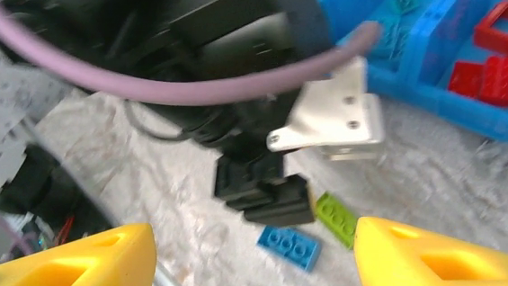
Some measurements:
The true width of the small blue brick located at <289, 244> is 3.2 centimetres.
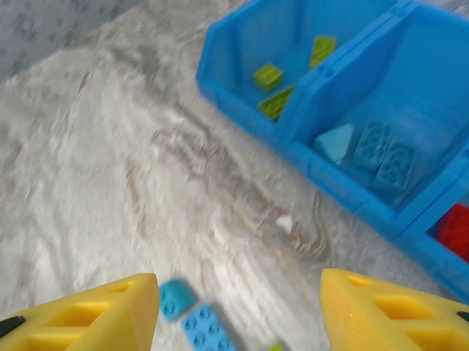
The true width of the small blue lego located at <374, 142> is 3.2 centimetres.
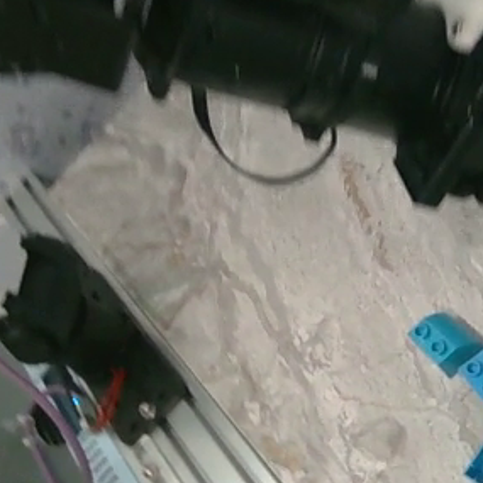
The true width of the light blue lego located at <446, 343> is 3.9 centimetres.
